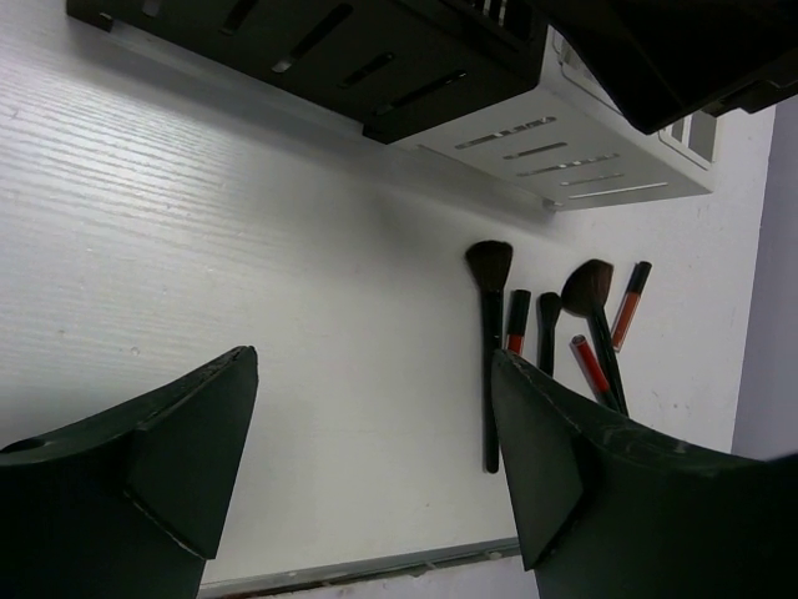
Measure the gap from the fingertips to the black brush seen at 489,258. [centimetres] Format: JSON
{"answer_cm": 25.3}
